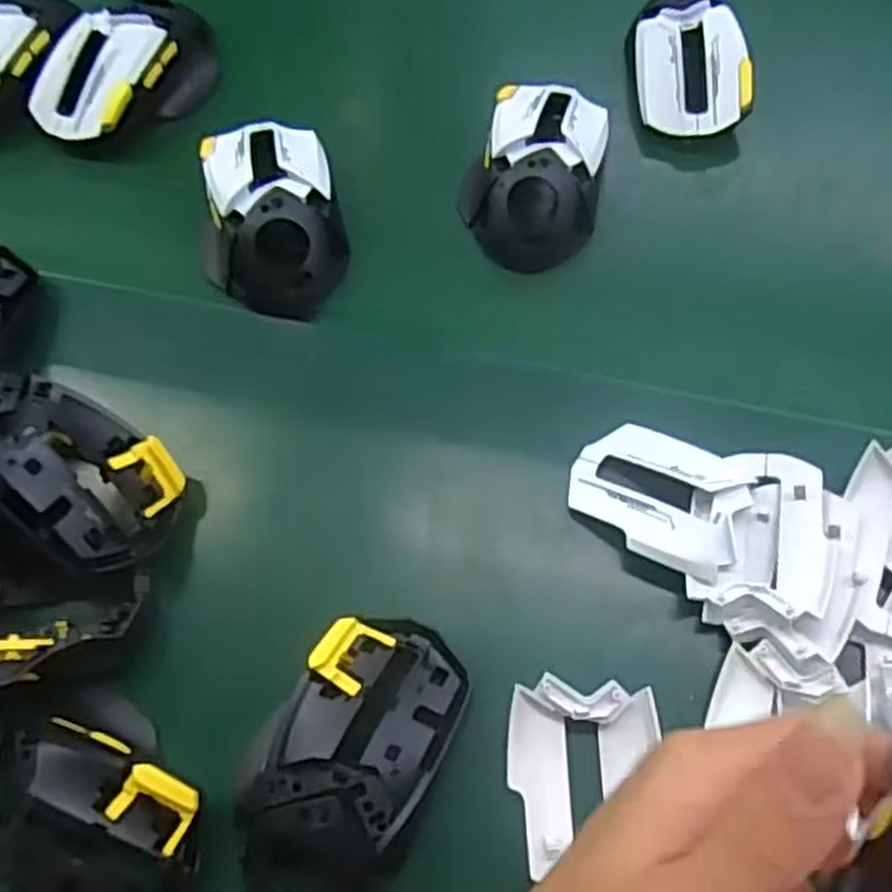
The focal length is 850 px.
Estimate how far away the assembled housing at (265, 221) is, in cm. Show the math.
Opposite edges: (273, 121), (273, 317)
True size: about 10.4 cm
Size in the image = 317 - 121 = 196 px
Distance = focal length * true size / size in the image = 850 * 10.4 / 196 = 45.1 cm
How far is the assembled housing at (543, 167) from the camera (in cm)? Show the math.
Opposite edges: (530, 84), (530, 274)
True size: about 10.3 cm
Size in the image = 274 - 84 = 190 px
Distance = focal length * true size / size in the image = 850 * 10.3 / 190 = 46.1 cm
